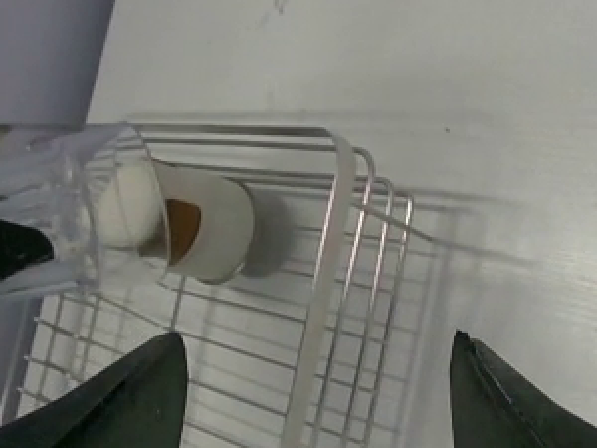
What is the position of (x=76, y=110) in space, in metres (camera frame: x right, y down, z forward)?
(-0.226, -0.116, 0.819)

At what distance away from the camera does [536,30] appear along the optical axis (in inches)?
17.87

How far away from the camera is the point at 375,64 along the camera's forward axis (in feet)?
1.759

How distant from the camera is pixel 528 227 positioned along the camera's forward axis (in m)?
0.431

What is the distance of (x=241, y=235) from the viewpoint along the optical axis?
0.529m

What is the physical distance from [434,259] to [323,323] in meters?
0.108

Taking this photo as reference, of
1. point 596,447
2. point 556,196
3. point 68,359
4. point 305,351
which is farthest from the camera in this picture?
point 68,359

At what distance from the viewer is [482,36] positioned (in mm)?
480

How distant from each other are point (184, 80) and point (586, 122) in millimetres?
372

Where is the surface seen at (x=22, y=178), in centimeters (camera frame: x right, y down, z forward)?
(-12.3, -2.0, 35.6)

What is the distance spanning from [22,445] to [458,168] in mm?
404

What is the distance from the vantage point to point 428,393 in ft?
1.483

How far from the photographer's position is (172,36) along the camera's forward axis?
2.328 ft

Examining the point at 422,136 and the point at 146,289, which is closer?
the point at 422,136

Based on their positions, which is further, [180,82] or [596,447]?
[180,82]

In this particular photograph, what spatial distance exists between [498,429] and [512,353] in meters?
0.338

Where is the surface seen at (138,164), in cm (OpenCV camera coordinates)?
(-10.0, -3.7, 50.0)

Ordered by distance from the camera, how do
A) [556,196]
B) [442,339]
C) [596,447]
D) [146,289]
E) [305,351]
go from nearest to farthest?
1. [596,447]
2. [305,351]
3. [556,196]
4. [442,339]
5. [146,289]

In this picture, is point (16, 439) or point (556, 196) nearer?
point (16, 439)

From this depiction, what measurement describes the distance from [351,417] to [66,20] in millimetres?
532

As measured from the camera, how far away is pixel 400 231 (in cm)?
49.3

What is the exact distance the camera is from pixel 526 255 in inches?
16.86

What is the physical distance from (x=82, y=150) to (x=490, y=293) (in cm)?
23.2
